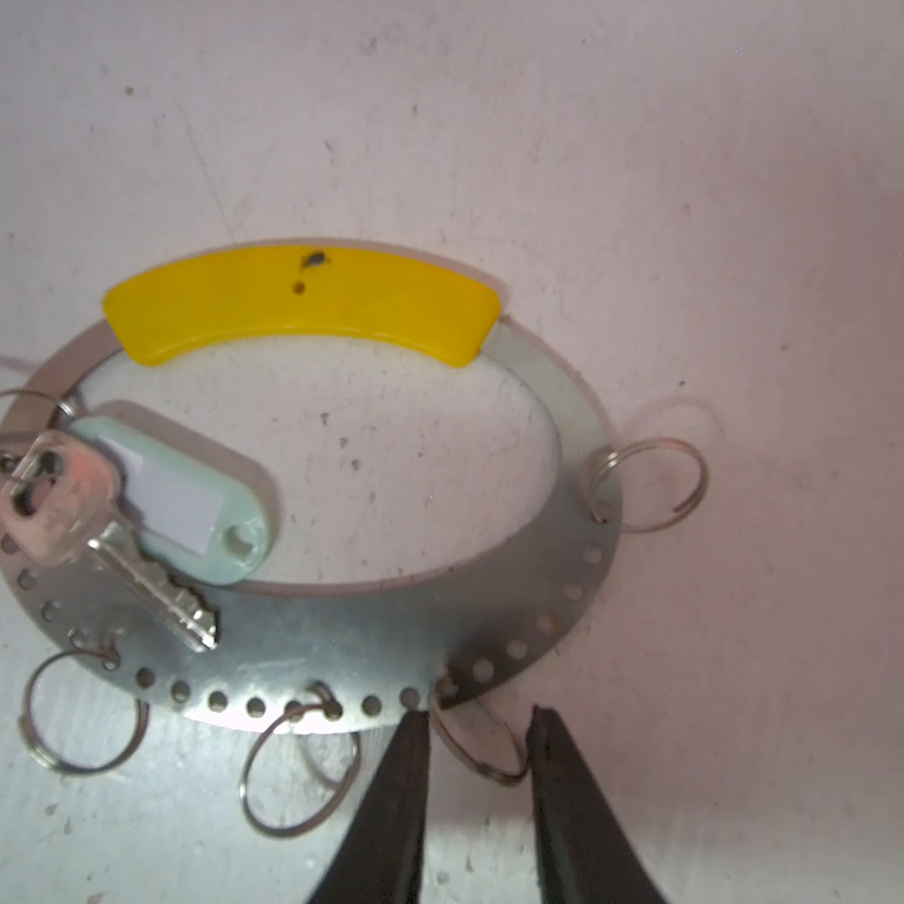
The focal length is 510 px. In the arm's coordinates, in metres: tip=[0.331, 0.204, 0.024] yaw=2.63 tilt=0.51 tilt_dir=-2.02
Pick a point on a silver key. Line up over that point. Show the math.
Silver key: pixel (72, 525)
Going straight down, the gripper lands at: (468, 707)
Offset right in the picture ≈ -0.085 m
Offset up in the picture ≈ 0.036 m
Picture right, in the arm's axes = (cos(yaw), sin(yaw)) = (cos(2.63), sin(2.63)) = (-0.872, 0.490)
Picture up, in the arm's axes = (-sin(yaw), cos(yaw)) = (-0.490, -0.872)
Move = offset right · picture right + offset up · picture up = -0.085 · (-0.872, 0.490) + 0.036 · (-0.490, -0.872) = (0.056, -0.073) m
Target = tip + move = (0.331, 0.204) + (0.056, -0.073) = (0.387, 0.131) m
Distance to move = √(0.056² + (-0.073)²) = 0.092 m
Lined up before the move (within 0.02 m)? 0.092 ≥ 0.02, so no
